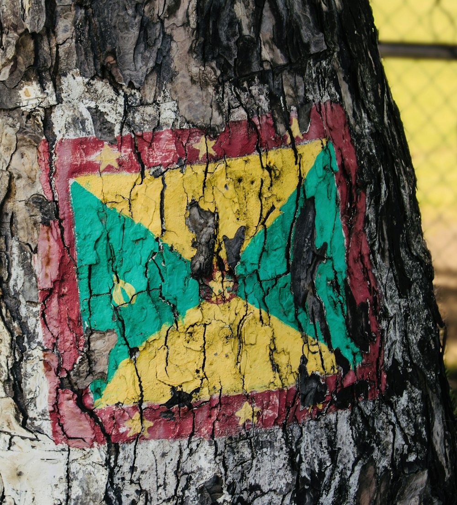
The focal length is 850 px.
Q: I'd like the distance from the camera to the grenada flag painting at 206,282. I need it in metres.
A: From the lens, the grenada flag painting at 206,282 is about 1.056 metres away.
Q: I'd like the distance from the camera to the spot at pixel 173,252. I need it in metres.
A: From the lens, the spot at pixel 173,252 is about 1.045 metres away.
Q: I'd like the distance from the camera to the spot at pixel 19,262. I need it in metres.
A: From the lens, the spot at pixel 19,262 is about 1.048 metres away.
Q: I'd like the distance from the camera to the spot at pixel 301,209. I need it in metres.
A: From the lens, the spot at pixel 301,209 is about 1.076 metres away.
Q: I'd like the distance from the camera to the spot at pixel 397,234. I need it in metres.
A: From the lens, the spot at pixel 397,234 is about 1.191 metres away.
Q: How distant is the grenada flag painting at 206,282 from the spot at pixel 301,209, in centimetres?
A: The 3D distance between the spot at pixel 301,209 and the grenada flag painting at 206,282 comes to 15.2 centimetres.
